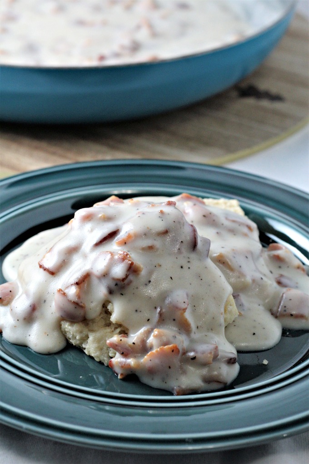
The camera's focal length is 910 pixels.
Q: Using depth, how far is the bacon piece at pixel <175, 311> from the point at <54, 227>, in inches?
A: 6.6
Q: Which is the more faraway one, the point at <307, 392> or the point at <5, 249>?
A: point at <5, 249>
Q: Is the bacon piece at pixel <175, 311> less than 10in away from where the picture was taken? Answer yes or no.
A: no
Q: From the camera's point of view, which is nearer: the point at <54, 227> or the point at <151, 213>?
A: point at <151, 213>
